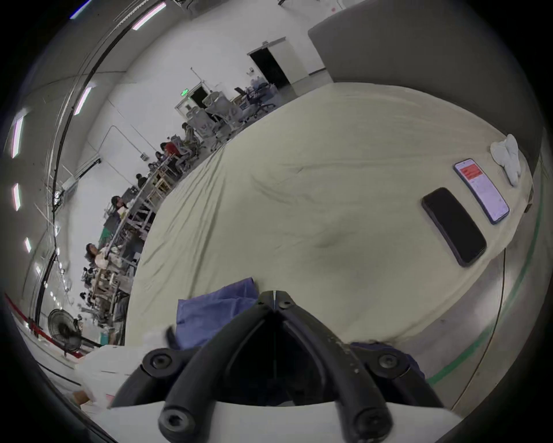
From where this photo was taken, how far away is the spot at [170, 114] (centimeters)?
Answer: Looks like 477.3 cm.
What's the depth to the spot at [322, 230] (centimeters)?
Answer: Looks like 32.2 cm.
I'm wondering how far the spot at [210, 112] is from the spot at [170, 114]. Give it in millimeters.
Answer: They're about 4648 mm apart.
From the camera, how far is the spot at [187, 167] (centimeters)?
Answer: That's 441.1 cm.
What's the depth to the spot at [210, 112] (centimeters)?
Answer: About 236.9 cm.
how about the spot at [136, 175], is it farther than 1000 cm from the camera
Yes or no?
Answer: No
